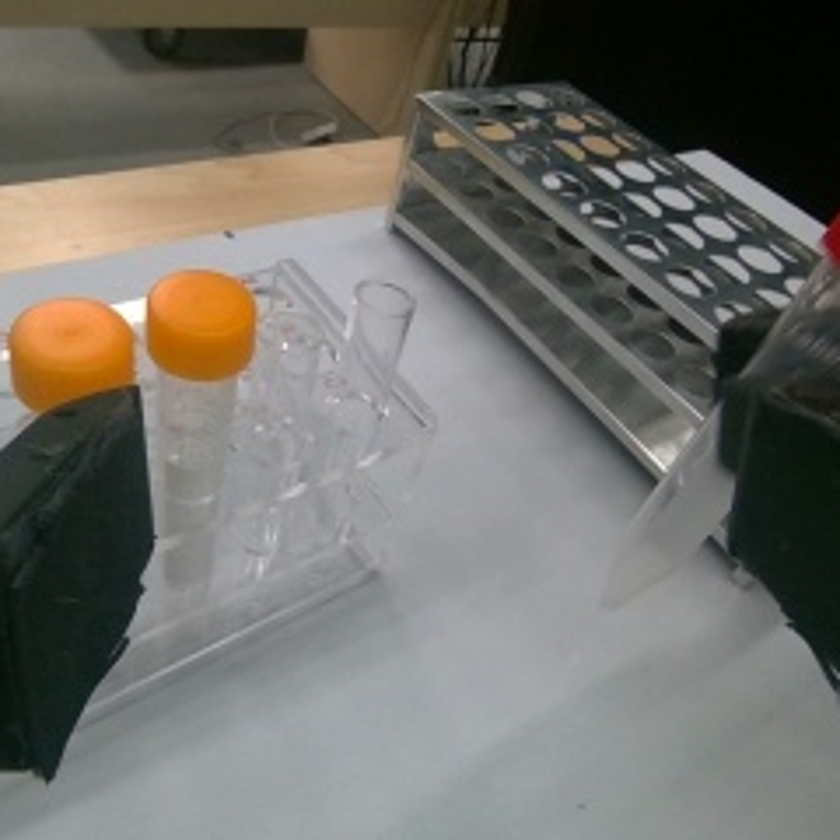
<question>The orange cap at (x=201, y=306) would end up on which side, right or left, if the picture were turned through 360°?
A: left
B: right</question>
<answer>A</answer>
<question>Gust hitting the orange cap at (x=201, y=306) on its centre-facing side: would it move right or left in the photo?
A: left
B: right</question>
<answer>A</answer>
